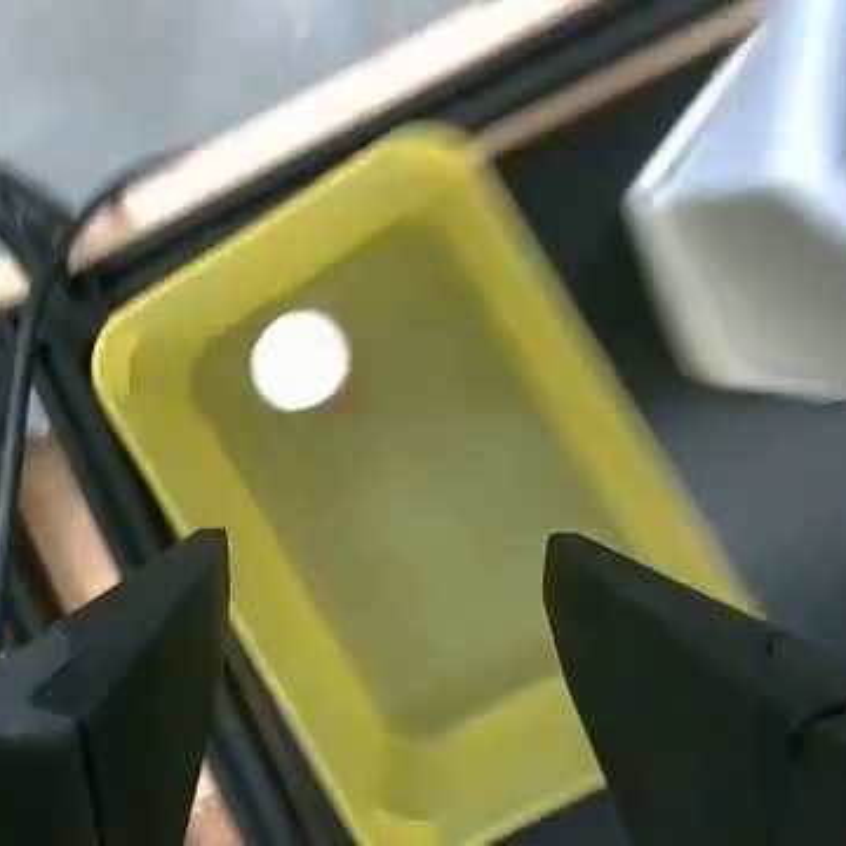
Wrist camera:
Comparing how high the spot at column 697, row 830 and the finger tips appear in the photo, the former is lower.
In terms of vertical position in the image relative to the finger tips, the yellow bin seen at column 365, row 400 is further up.
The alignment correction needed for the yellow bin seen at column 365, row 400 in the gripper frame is 0.3 inches right and 1.5 inches down.
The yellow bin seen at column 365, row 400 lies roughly 7.8 inches from the fingertips.
